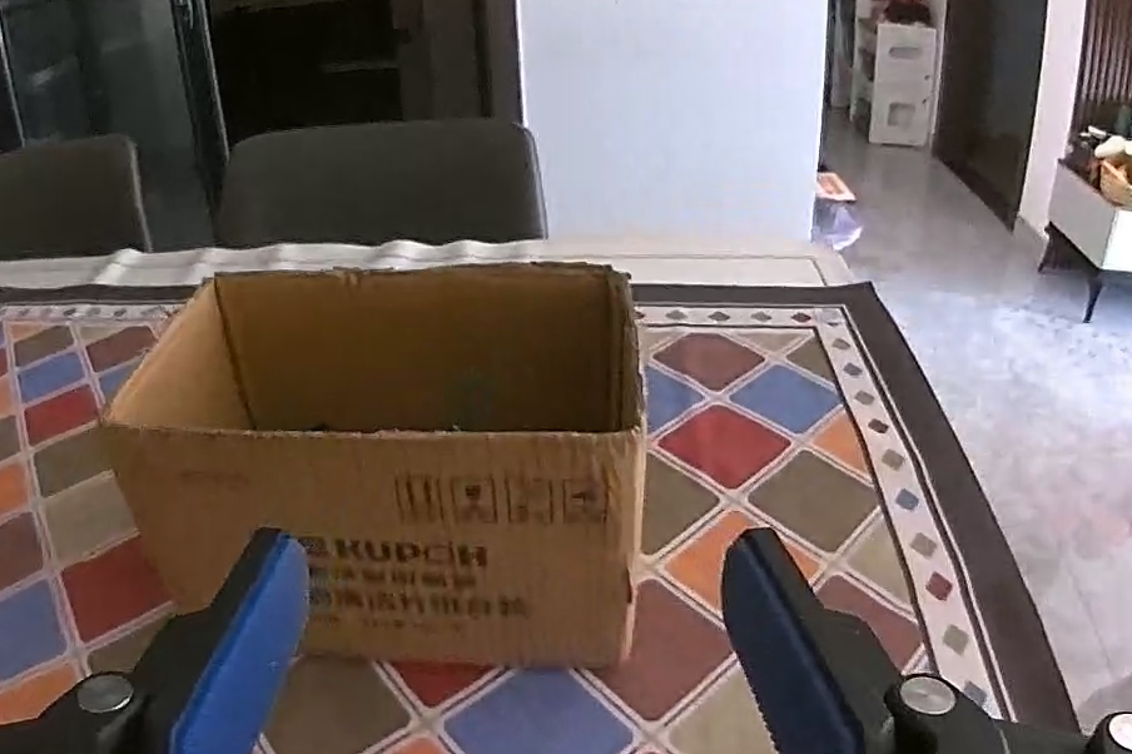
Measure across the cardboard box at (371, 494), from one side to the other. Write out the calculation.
True size ≈ 19.7 cm
Edges: (369, 655), (376, 272)
Size in pixels = sqrt((376 - 369)^2 + (655 - 272)^2) = 383 px
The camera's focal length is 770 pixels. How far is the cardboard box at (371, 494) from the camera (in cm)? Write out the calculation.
Depth = focal length * true size / size in pixels = 770 * 19.7 / 383 = 39.6 cm
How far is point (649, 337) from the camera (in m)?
0.616
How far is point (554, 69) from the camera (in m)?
1.413
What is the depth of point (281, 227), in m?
0.834
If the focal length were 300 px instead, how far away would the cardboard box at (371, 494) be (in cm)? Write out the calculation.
Depth = focal length * true size / size in pixels = 300 * 19.7 / 383 = 15.4 cm
